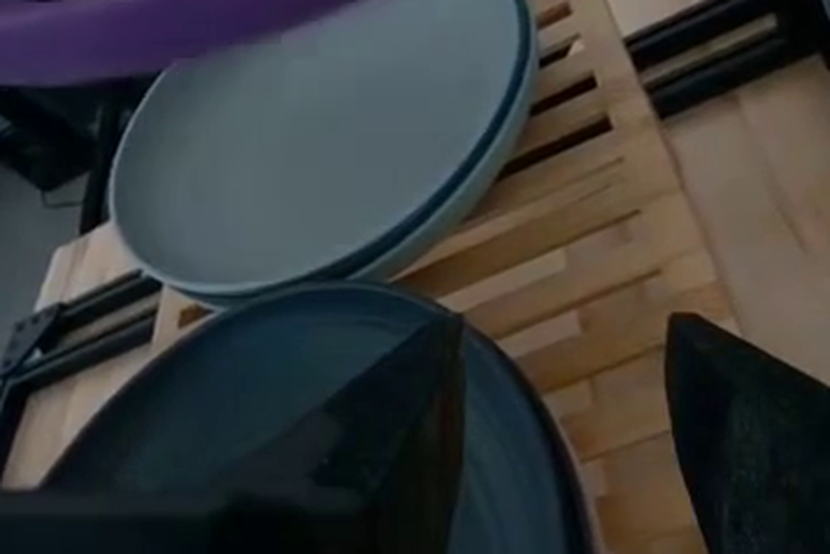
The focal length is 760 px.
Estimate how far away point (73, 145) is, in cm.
283.1
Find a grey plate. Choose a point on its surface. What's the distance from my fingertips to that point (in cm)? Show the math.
Where the fingertips would meet: at (580, 356), depth: about 11.0 cm
Grey plate: at (305, 138), depth: about 32.3 cm
Forward = object depth - fingertip depth = 32.3 - 11.0 = 21.3 cm
Right of the fingertips: about -9.8 cm
Down from the fingertips: about -5.6 cm
Total distance = sqrt(forward^2 + right^2 + down^2) = sqrt(21.3^2 + (-9.8)^2 + (-5.6)^2) = 24.1 cm
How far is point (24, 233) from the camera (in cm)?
285.1
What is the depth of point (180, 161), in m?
0.339
